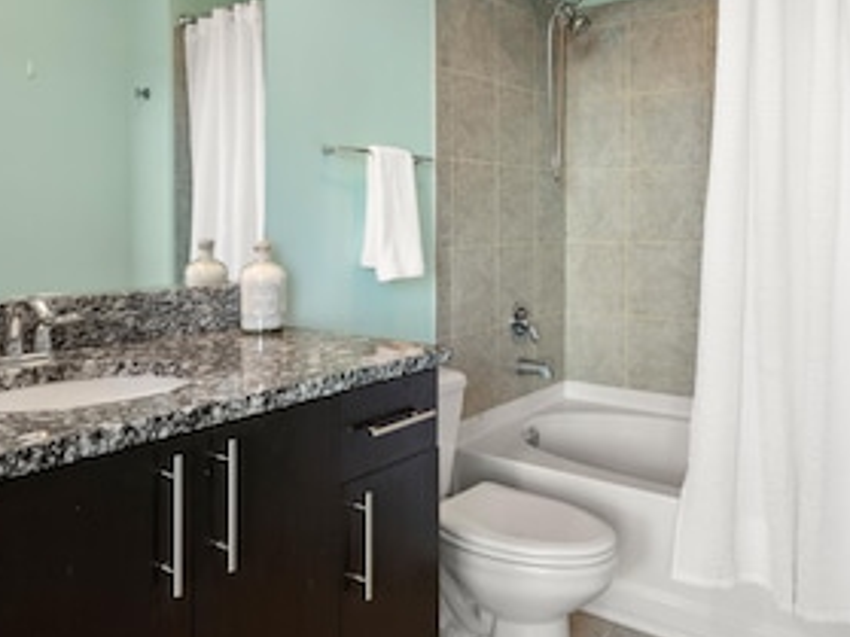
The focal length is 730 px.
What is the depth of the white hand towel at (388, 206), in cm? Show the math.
Opposite edges: (393, 146), (393, 282)
Physical span ≈ 37.7 cm
Span in the image = 282 − 146 = 136 px
Distance = focal length × physical span ÷ span in the image = 730 × 37.7 ÷ 136 = 202.4 cm
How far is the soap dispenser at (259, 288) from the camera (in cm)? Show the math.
Opposite edges: (260, 241), (265, 334)
Physical span ≈ 21.1 cm
Span in the image = √((265 − 260)² + (334 − 241)²) = 93 px
Distance = focal length × physical span ÷ span in the image = 730 × 21.1 ÷ 93 = 165.6 cm
